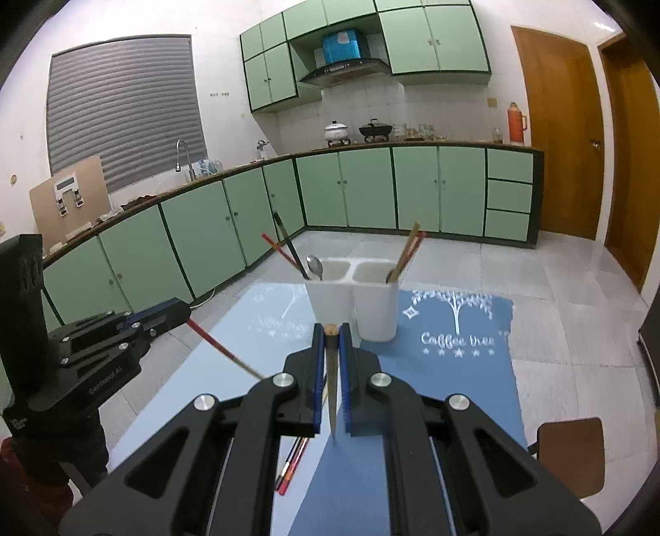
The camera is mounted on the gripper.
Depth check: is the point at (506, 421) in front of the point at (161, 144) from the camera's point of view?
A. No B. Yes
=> B.
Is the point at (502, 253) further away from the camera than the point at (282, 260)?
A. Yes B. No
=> B.
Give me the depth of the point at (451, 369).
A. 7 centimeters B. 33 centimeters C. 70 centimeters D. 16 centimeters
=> B.
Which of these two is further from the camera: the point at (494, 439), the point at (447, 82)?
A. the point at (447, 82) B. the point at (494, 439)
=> A.
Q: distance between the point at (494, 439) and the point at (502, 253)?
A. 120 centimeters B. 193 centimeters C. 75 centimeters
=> B.
